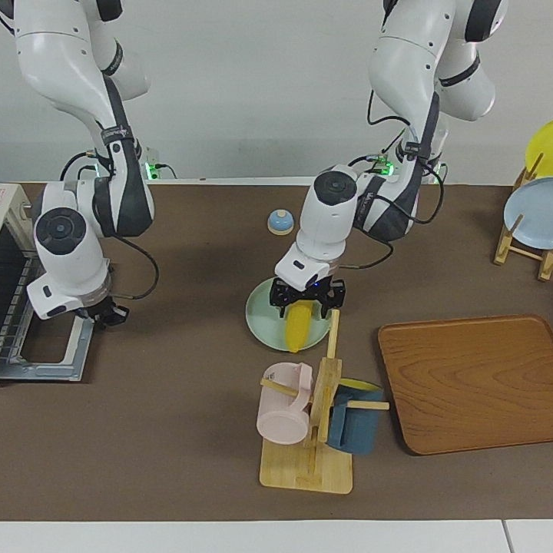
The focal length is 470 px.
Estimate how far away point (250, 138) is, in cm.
188.1
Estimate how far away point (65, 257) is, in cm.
66.6
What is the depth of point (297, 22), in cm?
151.0
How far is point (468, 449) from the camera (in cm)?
84.7
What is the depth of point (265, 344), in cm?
97.2
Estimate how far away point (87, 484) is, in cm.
81.4
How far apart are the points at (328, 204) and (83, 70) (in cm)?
42.5
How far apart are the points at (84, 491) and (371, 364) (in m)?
0.576
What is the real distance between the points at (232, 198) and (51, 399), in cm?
62.8
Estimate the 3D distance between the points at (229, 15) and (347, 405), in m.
1.321
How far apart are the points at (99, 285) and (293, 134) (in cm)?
130.4
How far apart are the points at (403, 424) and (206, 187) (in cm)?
75.3
